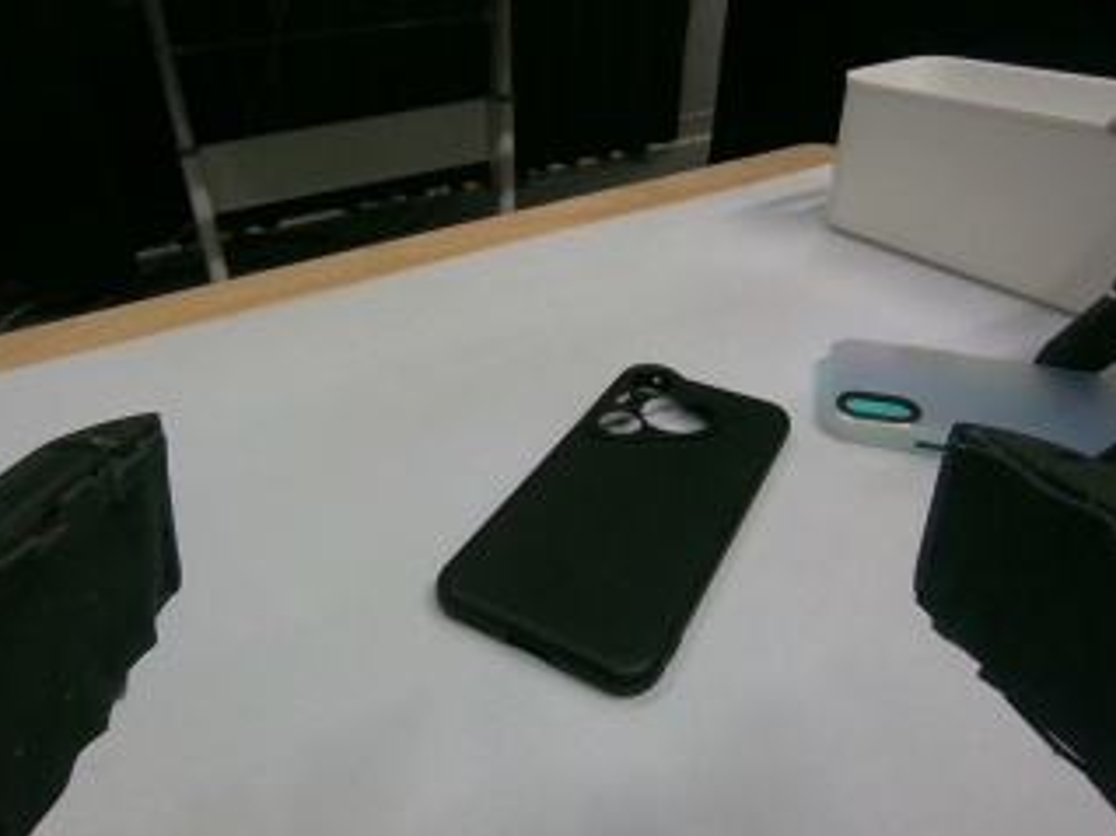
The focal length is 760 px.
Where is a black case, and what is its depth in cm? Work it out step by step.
Location: (624, 526)
Opposite edges: (537, 471), (717, 565)
Apparent size = sqrt((717 - 537)**2 + (565 - 471)**2) = 203 px
Actual size ~ 7.3 cm
Distance from the camera = focal length * actual size / apparent size = 760 * 7.3 / 203 = 27.3 cm
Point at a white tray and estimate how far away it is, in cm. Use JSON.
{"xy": [995, 194], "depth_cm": 40.1}
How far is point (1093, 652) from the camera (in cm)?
7.0
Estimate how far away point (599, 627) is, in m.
0.23
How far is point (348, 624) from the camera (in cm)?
24.4
